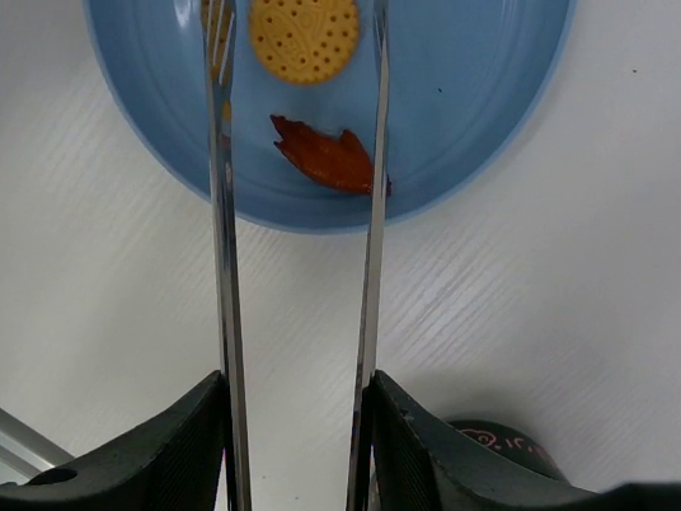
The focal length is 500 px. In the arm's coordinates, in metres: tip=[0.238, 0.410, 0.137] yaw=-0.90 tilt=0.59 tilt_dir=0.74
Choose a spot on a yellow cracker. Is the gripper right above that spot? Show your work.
Yellow cracker: pixel (304, 38)
Spot straight below the gripper: (308, 283)
Gap right in the picture ≈ -0.002 m
Gap up in the picture ≈ 0.114 m
Picture right, in the arm's axes = (cos(yaw), sin(yaw)) = (cos(-0.90), sin(-0.90)) = (0.622, -0.783)
Picture up, in the arm's axes = (-sin(yaw), cos(yaw)) = (0.783, 0.622)
Move = gap right × picture right + gap up × picture up = -0.002 × (0.622, -0.783) + 0.114 × (0.783, 0.622) = (0.088, 0.072) m
New position = tip + move = (0.238, 0.410) + (0.088, 0.072) = (0.326, 0.482) m
Distance to move = √(0.088² + 0.072²) = 0.114 m
Lined up (within 0.02 m)? 0.114 ≥ 0.02, so no
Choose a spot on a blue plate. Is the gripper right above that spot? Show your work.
Blue plate: pixel (470, 60)
Spot straight below the gripper: (308, 283)
Gap right in the picture ≈ 0.072 m
Gap up in the picture ≈ 0.107 m
Picture right, in the arm's axes = (cos(yaw), sin(yaw)) = (cos(-0.90), sin(-0.90)) = (0.622, -0.783)
Picture up, in the arm's axes = (-sin(yaw), cos(yaw)) = (0.783, 0.622)
Move = gap right × picture right + gap up × picture up = 0.072 × (0.622, -0.783) + 0.107 × (0.783, 0.622) = (0.129, 0.010) m
New position = tip + move = (0.238, 0.410) + (0.129, 0.010) = (0.367, 0.420) m
Distance to move = √(0.129² + 0.010²) = 0.129 m
Lined up (within 0.02 m)? 0.129 ≥ 0.02, so no
